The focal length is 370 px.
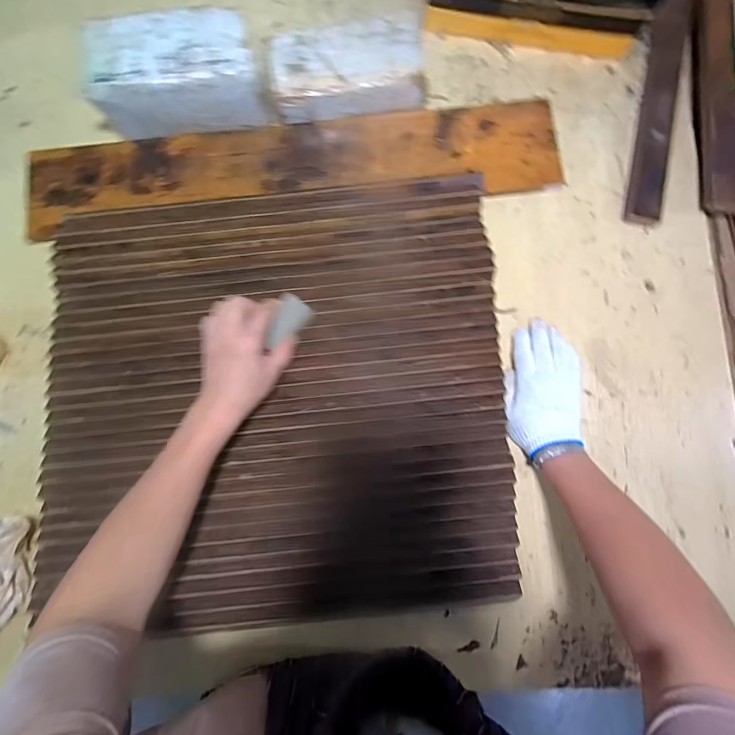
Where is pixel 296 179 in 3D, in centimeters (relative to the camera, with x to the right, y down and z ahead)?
(-10.0, -26.6, 51.5)

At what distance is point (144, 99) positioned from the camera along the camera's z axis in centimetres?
47.0

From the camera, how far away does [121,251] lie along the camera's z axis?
1.577 ft

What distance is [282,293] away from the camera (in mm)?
438

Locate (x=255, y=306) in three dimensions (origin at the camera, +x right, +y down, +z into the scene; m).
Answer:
(-0.126, -0.069, 0.411)

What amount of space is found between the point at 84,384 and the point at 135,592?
0.888ft

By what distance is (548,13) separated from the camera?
0.488 m

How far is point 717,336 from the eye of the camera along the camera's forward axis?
49.6 centimetres

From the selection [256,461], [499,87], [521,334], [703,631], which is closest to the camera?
[703,631]

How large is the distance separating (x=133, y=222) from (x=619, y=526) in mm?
643

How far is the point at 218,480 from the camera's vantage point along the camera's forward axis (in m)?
0.436

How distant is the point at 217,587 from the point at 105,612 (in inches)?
5.34

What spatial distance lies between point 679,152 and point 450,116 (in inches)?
12.90

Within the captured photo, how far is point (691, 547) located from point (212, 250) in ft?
2.345

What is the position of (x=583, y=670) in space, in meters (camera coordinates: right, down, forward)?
(0.261, 0.367, 0.444)

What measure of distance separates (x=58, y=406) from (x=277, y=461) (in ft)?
0.929

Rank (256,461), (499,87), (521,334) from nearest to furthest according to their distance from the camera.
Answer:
(256,461) → (521,334) → (499,87)

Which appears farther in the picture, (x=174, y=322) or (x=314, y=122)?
(x=314, y=122)

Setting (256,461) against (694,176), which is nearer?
(256,461)

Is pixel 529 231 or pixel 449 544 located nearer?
pixel 449 544

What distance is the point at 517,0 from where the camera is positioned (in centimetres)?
48.6

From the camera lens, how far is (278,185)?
1.677 ft

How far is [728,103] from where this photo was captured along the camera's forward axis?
0.513 metres
